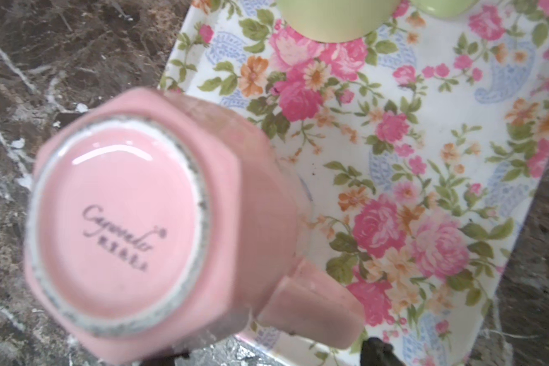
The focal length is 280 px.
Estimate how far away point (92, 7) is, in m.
0.208
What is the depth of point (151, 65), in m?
0.196
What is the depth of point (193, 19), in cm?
17.6
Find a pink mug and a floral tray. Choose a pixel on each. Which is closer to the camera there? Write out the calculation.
Pink mug: pixel (130, 230), depth: about 6.2 cm
Floral tray: pixel (431, 121), depth: about 15.9 cm
Compare the depths: 6.2 < 15.9
Closer: pink mug
